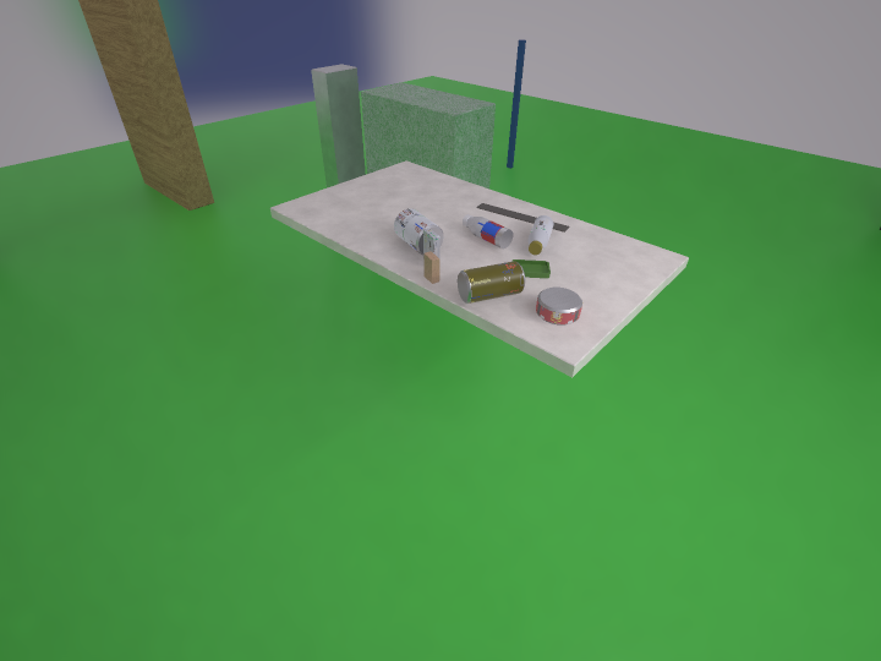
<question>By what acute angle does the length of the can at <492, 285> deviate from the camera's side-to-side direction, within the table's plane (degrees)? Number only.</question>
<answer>20</answer>
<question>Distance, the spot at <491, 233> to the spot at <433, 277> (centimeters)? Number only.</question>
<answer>21.3</answer>
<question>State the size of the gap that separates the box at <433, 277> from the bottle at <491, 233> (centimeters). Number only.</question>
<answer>18.5</answer>
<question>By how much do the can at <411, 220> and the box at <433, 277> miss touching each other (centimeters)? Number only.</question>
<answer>6.9</answer>
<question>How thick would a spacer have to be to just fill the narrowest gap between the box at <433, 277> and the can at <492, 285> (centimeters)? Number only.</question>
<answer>5.4</answer>
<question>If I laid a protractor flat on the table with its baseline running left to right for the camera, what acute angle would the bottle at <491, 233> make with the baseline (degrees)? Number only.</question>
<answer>48</answer>
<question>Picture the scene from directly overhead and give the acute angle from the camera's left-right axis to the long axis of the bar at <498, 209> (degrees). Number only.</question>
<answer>33</answer>
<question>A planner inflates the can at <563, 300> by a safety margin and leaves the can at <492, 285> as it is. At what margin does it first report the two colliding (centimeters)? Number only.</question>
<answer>3.5</answer>
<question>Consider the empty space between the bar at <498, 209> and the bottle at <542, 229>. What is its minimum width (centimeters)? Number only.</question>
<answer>2.8</answer>
